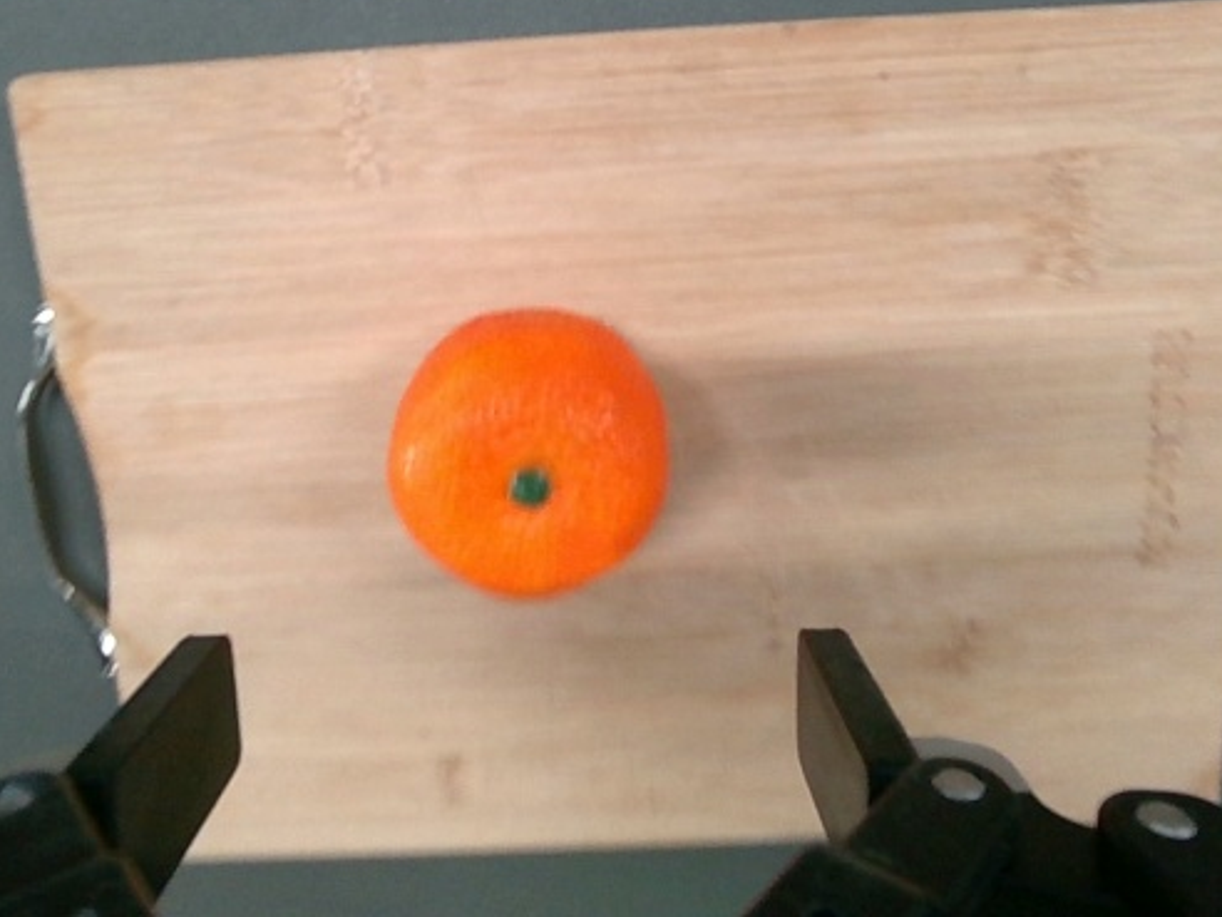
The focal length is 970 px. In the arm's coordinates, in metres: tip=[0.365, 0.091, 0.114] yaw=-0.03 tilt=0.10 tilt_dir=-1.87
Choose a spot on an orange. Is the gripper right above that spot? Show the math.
Orange: pixel (527, 458)
Spot straight below the gripper: (542, 556)
Error right in the image ~ -0.003 m
Error up in the image ~ 0.023 m
Image right, in the arm's axes = (cos(yaw), sin(yaw)) = (cos(-0.03), sin(-0.03)) = (1.000, -0.030)
Image up, in the arm's axes = (-sin(yaw), cos(yaw)) = (0.030, 1.000)
Move = error right * image right + error up * image up = -0.003 * (1.000, -0.030) + 0.023 * (0.030, 1.000) = (-0.002, 0.023) m
Target = tip + move = (0.365, 0.091) + (-0.002, 0.023) = (0.363, 0.114) m
Distance to move = sqrt((-0.002)**2 + 0.023**2) = 0.023 m
Lined up (within 0.02 m)? 0.023 >= 0.02, so no
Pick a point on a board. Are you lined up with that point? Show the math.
Board: pixel (935, 269)
Spot straight below the gripper: (542, 556)
Error right in the image ~ 0.102 m
Error up in the image ~ 0.057 m
Image right, in the arm's axes = (cos(yaw), sin(yaw)) = (cos(-0.03), sin(-0.03)) = (1.000, -0.030)
Image up, in the arm's axes = (-sin(yaw), cos(yaw)) = (0.030, 1.000)
Move = error right * image right + error up * image up = 0.102 * (1.000, -0.030) + 0.057 * (0.030, 1.000) = (0.104, 0.054) m
Target = tip + move = (0.365, 0.091) + (0.104, 0.054) = (0.469, 0.145) m
Distance to move = sqrt(0.104**2 + 0.054**2) = 0.117 m
Lined up (within 0.02 m)? 0.117 >= 0.02, so no
